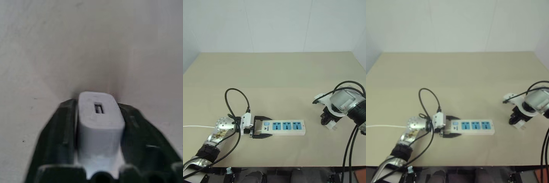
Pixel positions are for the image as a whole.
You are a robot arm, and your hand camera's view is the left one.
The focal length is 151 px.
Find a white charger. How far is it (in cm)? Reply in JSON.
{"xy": [100, 118], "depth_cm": 7.8}
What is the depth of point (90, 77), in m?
0.095
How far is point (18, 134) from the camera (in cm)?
11.9
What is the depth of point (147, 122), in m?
0.074
